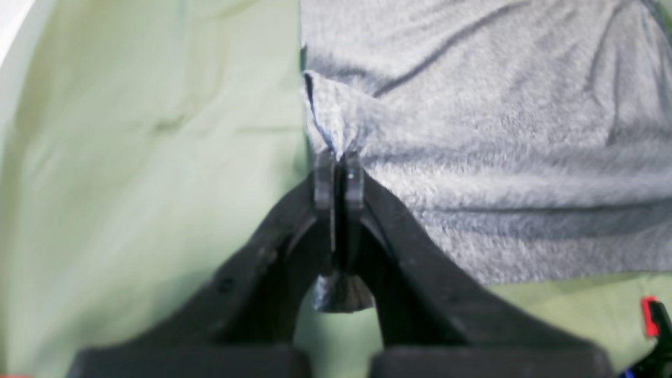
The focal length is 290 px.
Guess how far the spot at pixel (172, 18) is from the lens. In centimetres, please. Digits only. 24.0
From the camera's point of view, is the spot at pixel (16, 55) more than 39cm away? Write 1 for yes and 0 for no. 0
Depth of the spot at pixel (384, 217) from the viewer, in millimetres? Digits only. 83
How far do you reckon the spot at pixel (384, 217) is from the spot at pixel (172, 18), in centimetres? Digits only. 27.0
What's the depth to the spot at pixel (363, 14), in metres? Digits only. 0.295
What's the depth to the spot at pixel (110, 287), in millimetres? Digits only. 177
